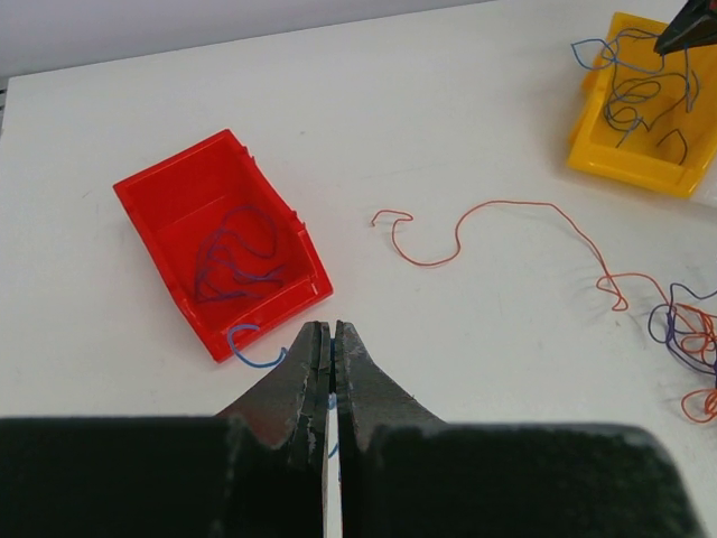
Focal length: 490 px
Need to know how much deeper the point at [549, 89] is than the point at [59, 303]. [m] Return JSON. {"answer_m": 0.132}
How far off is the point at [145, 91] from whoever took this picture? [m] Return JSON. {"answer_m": 0.593}
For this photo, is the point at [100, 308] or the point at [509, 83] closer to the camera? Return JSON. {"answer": "point at [100, 308]"}
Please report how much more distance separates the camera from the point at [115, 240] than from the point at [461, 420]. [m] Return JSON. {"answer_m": 0.079}
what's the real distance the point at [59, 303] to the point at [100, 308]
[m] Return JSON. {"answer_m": 0.043}
